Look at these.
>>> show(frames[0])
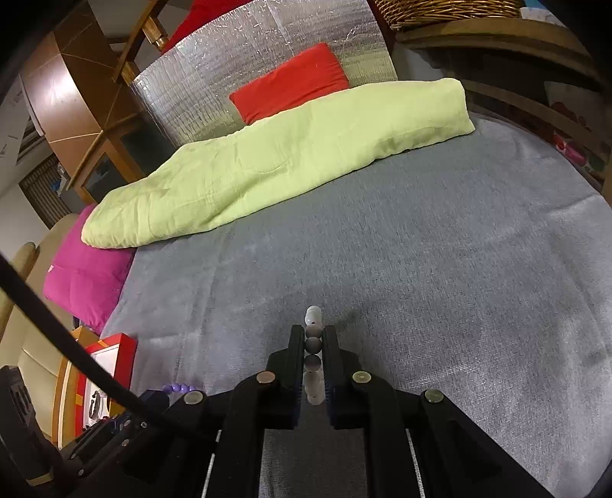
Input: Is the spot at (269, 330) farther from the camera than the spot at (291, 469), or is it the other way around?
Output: The spot at (269, 330).
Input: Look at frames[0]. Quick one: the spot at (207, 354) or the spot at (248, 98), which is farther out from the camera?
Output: The spot at (248, 98).
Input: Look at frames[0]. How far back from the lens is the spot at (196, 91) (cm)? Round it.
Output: 65 cm.
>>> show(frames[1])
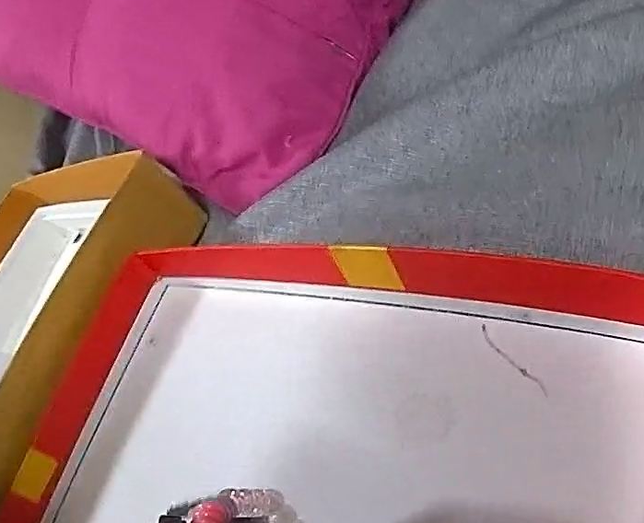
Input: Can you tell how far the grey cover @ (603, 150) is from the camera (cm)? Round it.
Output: 22 cm.
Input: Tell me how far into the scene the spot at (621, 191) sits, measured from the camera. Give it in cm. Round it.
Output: 21 cm.
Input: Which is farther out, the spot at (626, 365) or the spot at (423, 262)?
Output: The spot at (423, 262).
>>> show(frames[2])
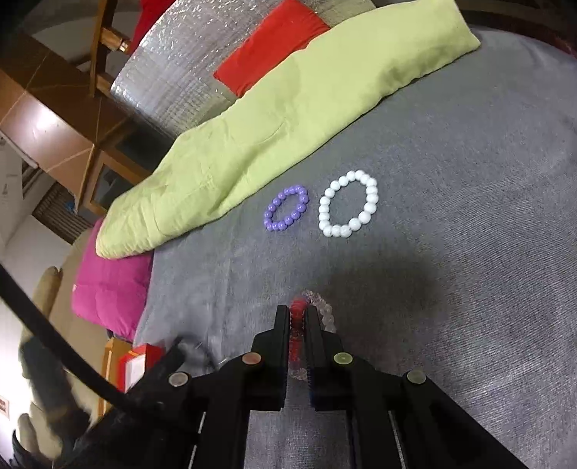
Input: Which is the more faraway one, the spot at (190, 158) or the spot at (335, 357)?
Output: The spot at (190, 158).
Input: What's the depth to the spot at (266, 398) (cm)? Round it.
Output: 6 cm.
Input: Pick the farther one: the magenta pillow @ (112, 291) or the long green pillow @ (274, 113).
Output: The magenta pillow.
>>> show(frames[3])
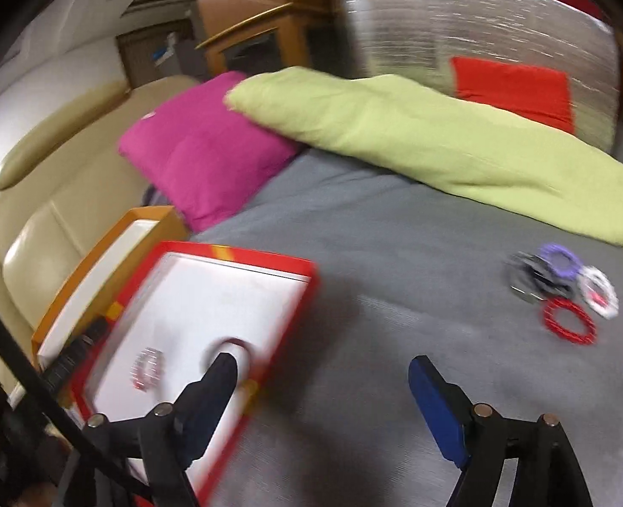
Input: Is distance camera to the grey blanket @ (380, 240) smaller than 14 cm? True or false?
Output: False.
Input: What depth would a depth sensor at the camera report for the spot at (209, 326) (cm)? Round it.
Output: 24 cm.
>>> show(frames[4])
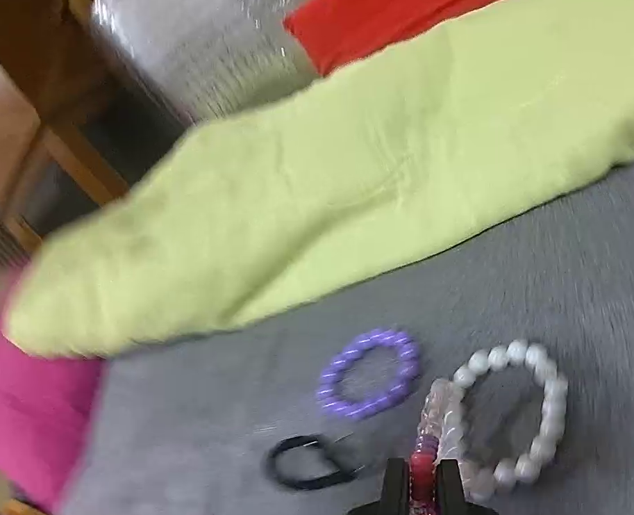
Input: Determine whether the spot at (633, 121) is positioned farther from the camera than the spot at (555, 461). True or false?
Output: True.
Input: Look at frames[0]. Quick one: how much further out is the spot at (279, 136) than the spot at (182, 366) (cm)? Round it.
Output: 13 cm.
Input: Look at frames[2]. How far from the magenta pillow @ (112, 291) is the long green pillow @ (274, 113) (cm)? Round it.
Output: 56 cm.
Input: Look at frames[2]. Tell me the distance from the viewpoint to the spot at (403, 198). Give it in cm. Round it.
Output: 17 cm.
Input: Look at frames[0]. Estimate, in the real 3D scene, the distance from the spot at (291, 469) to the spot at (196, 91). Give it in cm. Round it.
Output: 109 cm.
